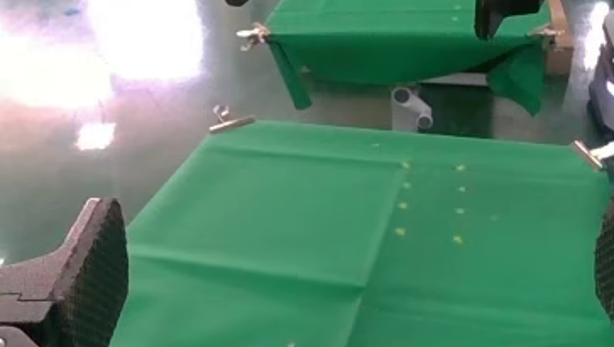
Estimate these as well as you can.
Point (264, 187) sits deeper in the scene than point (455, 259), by 5.0in.
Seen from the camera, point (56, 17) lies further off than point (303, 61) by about 60.3in.
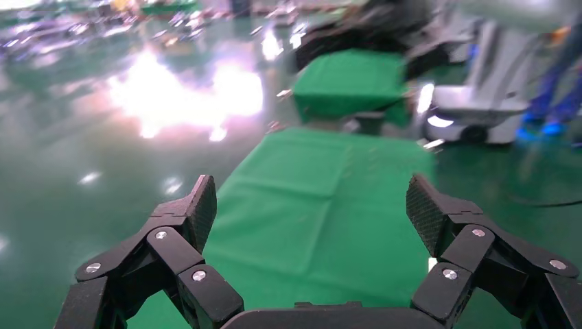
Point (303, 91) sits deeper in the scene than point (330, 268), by 29.6in.
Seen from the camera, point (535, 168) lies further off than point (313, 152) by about 25.6in.
